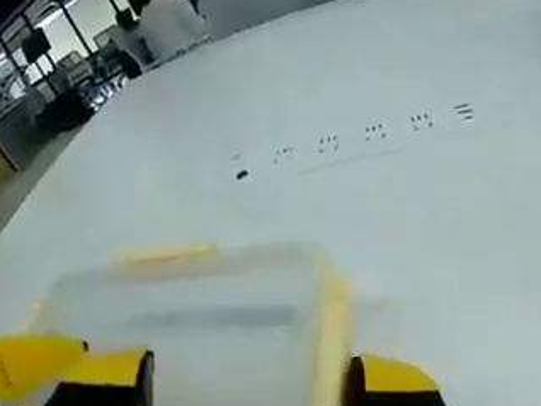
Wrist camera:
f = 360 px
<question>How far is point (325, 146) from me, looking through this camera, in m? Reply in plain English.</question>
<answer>The range from the camera to point (325, 146) is 0.314 m.</answer>
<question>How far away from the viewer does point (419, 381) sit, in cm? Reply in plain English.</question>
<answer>From the viewpoint of this photo, point (419, 381) is 8.8 cm away.</answer>
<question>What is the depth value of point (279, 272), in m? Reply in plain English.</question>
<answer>The camera sees point (279, 272) at a depth of 0.225 m.</answer>
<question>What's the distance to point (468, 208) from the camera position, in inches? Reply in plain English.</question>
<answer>Measured from the camera, point (468, 208) is 8.0 in away.</answer>
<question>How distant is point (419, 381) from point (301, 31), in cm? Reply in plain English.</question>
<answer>Point (419, 381) lies at a distance from point (301, 31) of about 65.8 cm.</answer>
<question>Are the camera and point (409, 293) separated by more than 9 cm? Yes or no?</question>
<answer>yes</answer>
